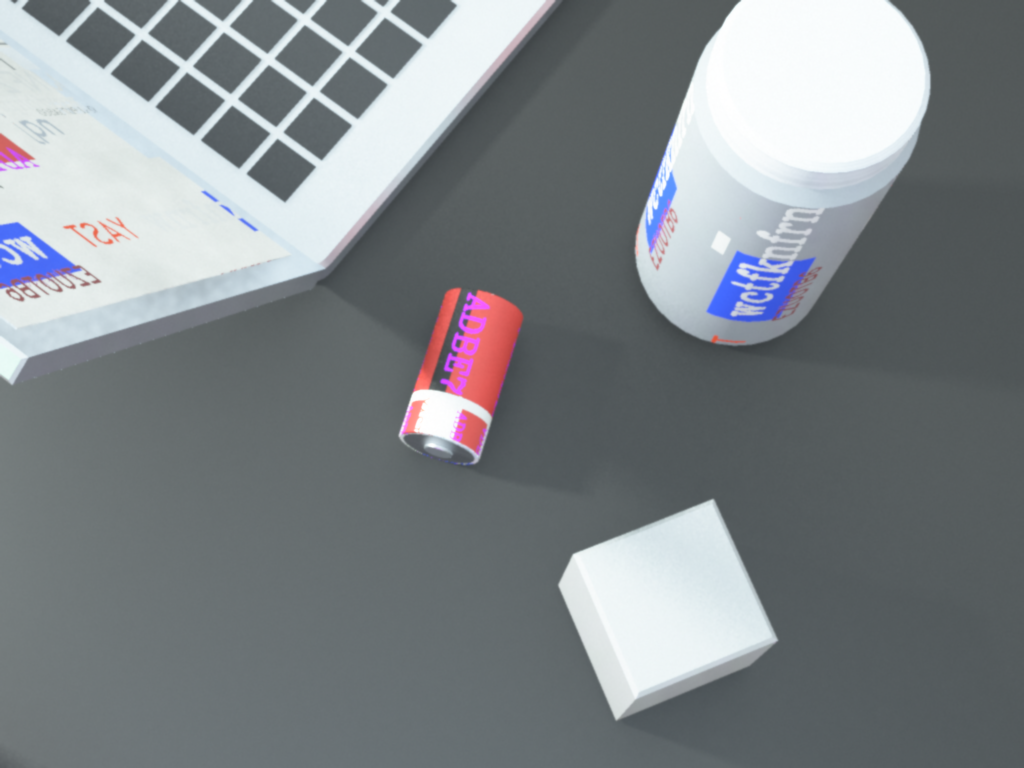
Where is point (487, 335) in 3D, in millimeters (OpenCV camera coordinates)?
(-8, -15, 615)

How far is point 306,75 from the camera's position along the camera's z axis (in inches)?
25.65

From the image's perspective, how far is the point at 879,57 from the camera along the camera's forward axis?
527 mm

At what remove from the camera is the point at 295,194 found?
63.9cm

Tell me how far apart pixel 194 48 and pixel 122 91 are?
0.091 feet

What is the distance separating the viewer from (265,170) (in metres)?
0.640

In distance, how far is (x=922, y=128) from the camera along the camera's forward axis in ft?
2.224

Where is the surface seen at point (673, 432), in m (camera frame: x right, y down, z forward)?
(0.052, 0.016, 0.637)

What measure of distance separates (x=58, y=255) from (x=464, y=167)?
0.603 feet

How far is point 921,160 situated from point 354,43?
19.7 cm

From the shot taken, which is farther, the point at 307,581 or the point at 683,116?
the point at 307,581

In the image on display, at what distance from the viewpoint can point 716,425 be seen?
63.9cm

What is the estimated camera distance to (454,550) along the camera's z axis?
619 millimetres

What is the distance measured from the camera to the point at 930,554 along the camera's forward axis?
63.1 cm

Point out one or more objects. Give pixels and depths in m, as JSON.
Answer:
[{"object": "battery", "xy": [461, 376], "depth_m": 0.610}]

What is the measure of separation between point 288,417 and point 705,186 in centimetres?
16.1

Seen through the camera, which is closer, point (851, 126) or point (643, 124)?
point (851, 126)

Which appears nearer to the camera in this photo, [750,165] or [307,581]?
[750,165]
